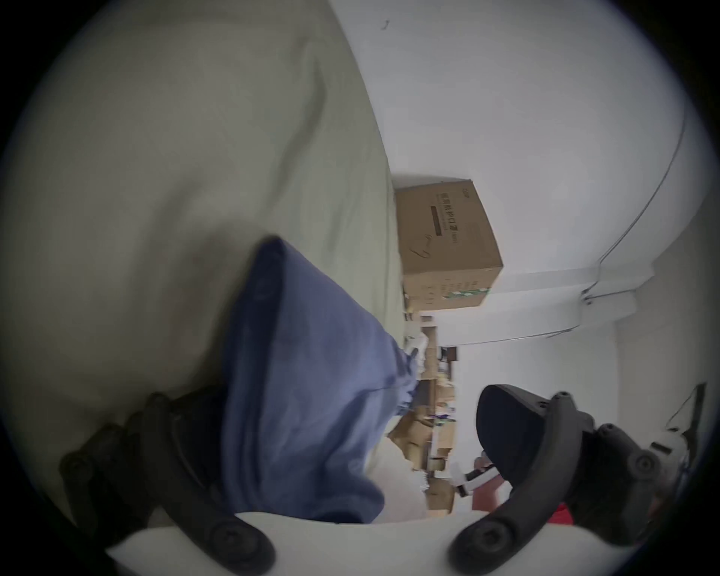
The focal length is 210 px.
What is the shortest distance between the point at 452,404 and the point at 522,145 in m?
3.248

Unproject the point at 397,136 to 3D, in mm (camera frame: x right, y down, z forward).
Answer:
(186, -757, 876)

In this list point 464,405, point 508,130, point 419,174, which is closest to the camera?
point 508,130

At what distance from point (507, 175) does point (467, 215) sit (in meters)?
0.455

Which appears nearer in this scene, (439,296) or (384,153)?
(384,153)

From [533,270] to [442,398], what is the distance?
6.646 feet

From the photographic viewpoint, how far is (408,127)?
819 millimetres

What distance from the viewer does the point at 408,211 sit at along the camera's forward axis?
1108 mm

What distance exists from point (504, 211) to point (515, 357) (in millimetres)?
2624

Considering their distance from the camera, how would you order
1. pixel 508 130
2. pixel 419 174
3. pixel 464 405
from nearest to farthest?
pixel 508 130 → pixel 419 174 → pixel 464 405

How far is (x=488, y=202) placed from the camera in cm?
121.9

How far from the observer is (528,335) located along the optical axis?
261.4 centimetres

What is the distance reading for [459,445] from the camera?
2426 millimetres

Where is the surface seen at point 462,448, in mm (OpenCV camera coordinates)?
(1558, 2428, 2394)

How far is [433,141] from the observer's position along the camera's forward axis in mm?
879

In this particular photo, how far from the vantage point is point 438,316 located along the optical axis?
10.170ft

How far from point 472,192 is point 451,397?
2566mm

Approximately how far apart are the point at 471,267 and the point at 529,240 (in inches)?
50.39

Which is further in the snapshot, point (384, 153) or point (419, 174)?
point (419, 174)

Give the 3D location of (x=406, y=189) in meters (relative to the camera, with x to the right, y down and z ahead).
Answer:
(0.278, -0.598, 1.183)

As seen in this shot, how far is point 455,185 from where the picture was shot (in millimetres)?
1103

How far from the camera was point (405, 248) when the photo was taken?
1.013 meters

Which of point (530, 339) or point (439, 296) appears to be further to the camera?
point (530, 339)
